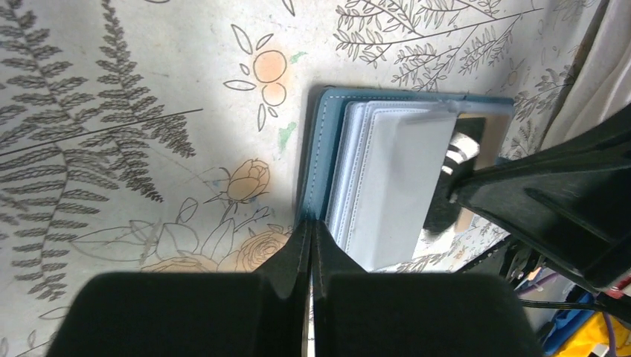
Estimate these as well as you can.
the depth at the point at column 184, row 99 (cm)? Round it. Write numbers in words.
=> ten centimetres
Say how far the point at column 481, row 26 is from the point at column 493, row 91. Measure in cm. Round it. Write numbers in words.
=> five centimetres
How far away from the viewer does the point at column 39, row 298 sit (cm)? Round it. Write numbers in words.
=> ten centimetres
Determine whether the point at column 493, row 91 or the point at column 309, row 218 is closer to the camera.
=> the point at column 309, row 218
From where the camera is, is the point at column 187, row 57 the more distant one compared to the point at column 481, row 26? True or false?
=> false
What's the camera's distance to the point at column 448, row 94 (cm)? Round it. Write numbers in words.
=> seventeen centimetres
Find the real distance, not the image one, between the point at column 39, row 298 and the point at column 187, row 57. Measure in cm. Round it. Write numbers in words.
=> nine centimetres
